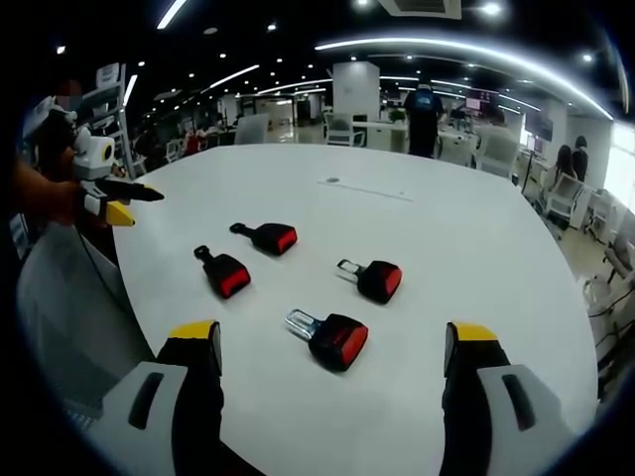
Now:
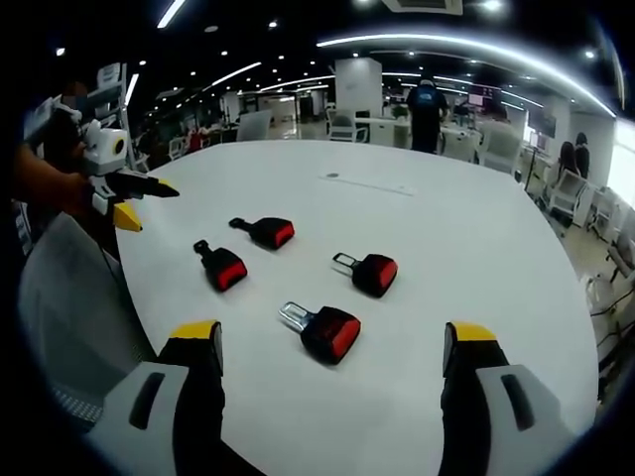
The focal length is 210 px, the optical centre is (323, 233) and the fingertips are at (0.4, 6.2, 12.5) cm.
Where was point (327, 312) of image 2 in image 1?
[335, 320]
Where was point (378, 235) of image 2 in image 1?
[380, 239]
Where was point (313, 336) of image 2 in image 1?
[321, 344]
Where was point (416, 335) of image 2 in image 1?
[421, 340]
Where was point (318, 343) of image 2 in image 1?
[327, 351]
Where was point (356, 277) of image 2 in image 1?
[362, 284]
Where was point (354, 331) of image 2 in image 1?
[362, 338]
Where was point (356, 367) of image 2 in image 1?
[364, 374]
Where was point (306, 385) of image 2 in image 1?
[314, 392]
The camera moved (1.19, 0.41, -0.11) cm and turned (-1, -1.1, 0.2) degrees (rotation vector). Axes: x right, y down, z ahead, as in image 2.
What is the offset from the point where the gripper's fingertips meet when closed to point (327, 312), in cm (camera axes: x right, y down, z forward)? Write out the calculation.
Match in image 1: (335, 320)
Lens distortion: small
Corrected for the turn = (335, 320) rotated by (1, 1.1, -0.2) degrees = (339, 316)
Disparity in x = 339 - 327 = 12 px
Pixels from centre = 339 - 323 = 16 px
Depth = (focal length * move right - pixels from centre * move ahead) / disparity = (210 * 1.19 - 16 * (-0.11)) / 12 = (249.9 - (-1.76)) / 12 = 251.66 / 12 = 21.0 cm
Right of the camera ≈ 0.4 cm
Down from the camera ≈ 8.3 cm
Offset = (right, down, depth) - fingertips = (0.4, 8.3, 21.0) - (0.4, 6.2, 12.5) = (0.0, 2.1, 8.5) cm
Between the fingers? no
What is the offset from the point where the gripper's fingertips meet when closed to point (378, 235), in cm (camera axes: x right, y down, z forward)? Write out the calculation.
Match in image 1: (380, 239)
Lens distortion: small
Corrected for the turn = (380, 239) rotated by (1, 1.1, -0.2) degrees = (384, 235)
Disparity in x = 384 - 378 = 6 px, too small to triangulate
Depth ≈ 36.0 cm
Right of the camera ≈ 9.6 cm
Down from the camera ≈ 0.3 cm
Offset = (right, down, depth) - fingertips = (9.6, 0.3, 36.0) - (0.4, 6.2, 12.5) = (9.2, -5.9, 23.5) cm
Between the fingers? no
